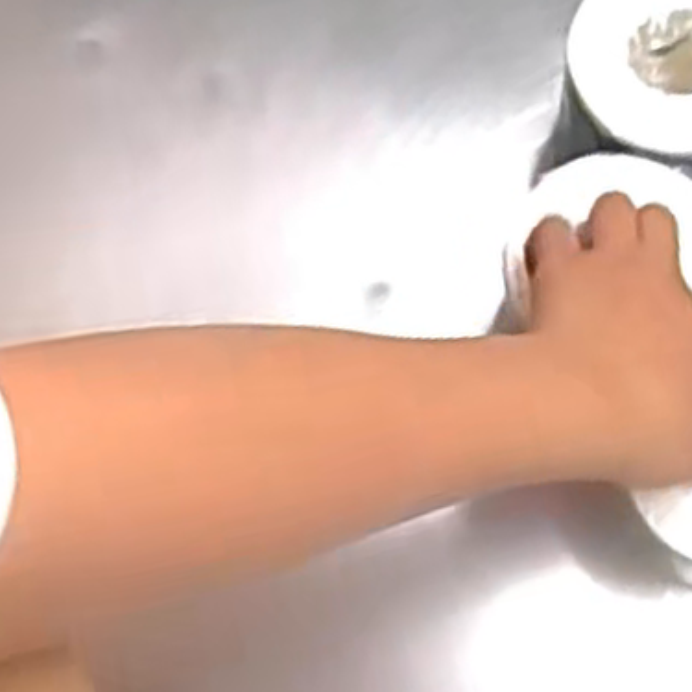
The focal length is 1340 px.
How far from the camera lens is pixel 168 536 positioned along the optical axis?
1.014ft

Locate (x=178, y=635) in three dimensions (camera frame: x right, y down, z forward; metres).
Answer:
(-0.080, 0.138, 0.657)

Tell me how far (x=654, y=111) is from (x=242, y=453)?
32.5 centimetres

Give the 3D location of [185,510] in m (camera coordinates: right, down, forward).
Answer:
(-0.036, 0.037, 0.308)

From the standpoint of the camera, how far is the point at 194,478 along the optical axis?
30.8 centimetres

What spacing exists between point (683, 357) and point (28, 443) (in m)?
0.27

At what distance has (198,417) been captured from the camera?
1.012 ft

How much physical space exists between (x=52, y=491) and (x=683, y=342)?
0.887 ft

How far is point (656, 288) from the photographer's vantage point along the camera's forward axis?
0.50 m

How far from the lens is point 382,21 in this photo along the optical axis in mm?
873

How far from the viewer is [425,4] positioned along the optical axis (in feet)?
2.85

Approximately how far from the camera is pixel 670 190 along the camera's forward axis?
1.815 ft

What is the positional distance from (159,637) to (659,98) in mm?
344

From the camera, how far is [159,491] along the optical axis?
11.98 inches

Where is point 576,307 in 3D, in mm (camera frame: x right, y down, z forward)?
(81, -14, 466)

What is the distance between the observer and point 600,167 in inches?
22.33
